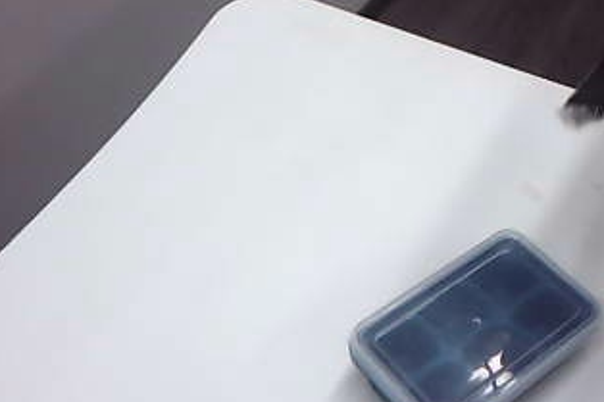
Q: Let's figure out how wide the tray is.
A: Around 2.7 in
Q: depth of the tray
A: Around 16.1 in
